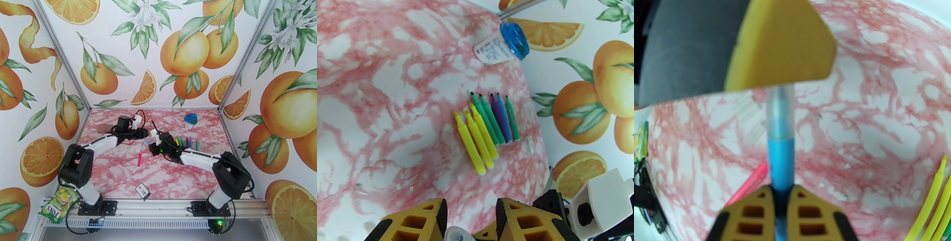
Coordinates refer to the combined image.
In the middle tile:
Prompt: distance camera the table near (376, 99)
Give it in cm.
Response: 18.5 centimeters

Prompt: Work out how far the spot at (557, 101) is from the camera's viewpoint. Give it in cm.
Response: 62.0 centimeters

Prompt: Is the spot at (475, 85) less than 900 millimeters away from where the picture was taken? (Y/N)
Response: Y

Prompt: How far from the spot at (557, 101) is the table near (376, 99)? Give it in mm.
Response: 644 millimeters

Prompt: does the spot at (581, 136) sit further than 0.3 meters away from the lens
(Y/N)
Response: Y

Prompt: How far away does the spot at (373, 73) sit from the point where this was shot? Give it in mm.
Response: 185 millimeters

